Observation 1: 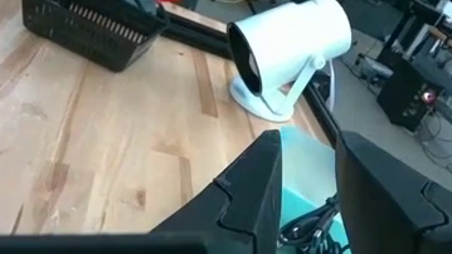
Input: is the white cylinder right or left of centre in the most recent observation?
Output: right
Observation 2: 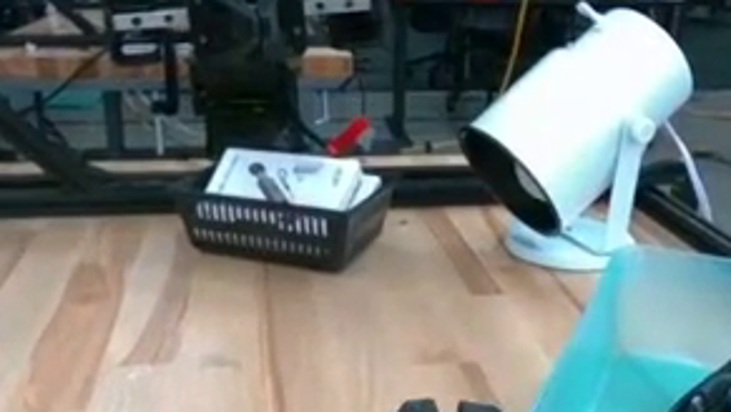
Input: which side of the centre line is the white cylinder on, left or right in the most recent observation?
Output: right
